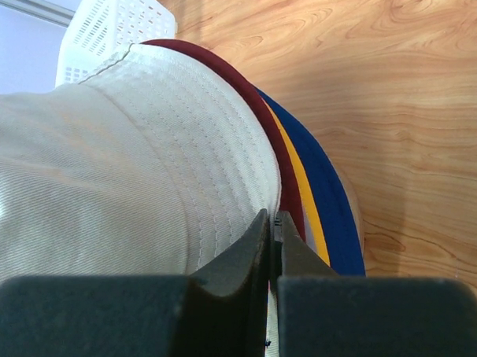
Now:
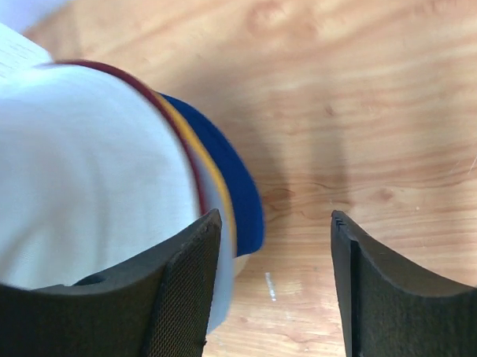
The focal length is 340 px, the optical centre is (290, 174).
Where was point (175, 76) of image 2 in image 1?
[289, 63]
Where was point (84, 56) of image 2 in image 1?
[203, 26]
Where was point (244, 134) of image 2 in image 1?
[355, 150]
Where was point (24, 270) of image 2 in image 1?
hidden
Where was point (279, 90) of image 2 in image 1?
[414, 103]
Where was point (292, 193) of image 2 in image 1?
[402, 247]
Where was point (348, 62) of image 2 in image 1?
out of view
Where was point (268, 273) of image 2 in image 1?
hidden
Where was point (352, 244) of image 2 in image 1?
on the gripper
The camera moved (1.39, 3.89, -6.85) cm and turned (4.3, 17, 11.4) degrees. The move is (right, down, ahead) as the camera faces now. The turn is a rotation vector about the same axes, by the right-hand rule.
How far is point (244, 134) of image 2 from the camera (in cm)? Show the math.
In image 1: (355, 150)
Lens distortion: small
Without the rotation = (355, 150) rotated by (-4.3, -17, -11.4) degrees = (250, 173)
Disparity in y = 173 - 134 = 39 px
Pixels from centre = 173 - 174 = -1 px
Depth = (focal length * move down - pixels from centre * move ahead) / disparity = (340 * 3.89 - (-1) * (-6.85)) / 39 = (1322.6 - 6.85) / 39 = 1315.75 / 39 = 33.7 cm
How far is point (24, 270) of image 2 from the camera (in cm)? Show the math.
In image 1: hidden, so can't triangulate
Depth by eye ≈ 15.1 cm
